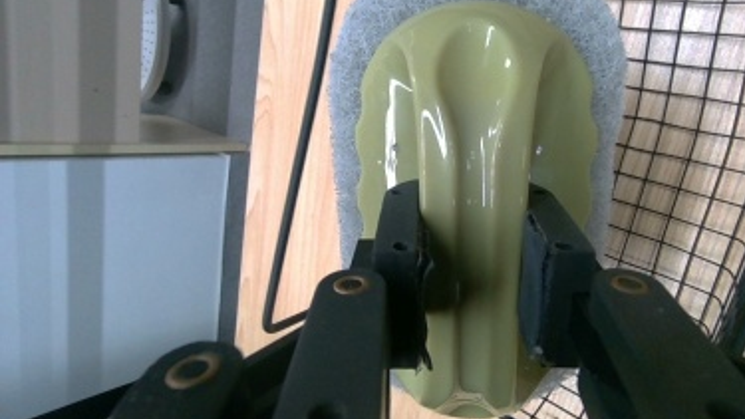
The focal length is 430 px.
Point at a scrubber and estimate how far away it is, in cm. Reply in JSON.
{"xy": [477, 68], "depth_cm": 8.5}
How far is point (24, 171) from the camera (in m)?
0.967
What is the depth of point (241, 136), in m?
1.455
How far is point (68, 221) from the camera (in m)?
1.053
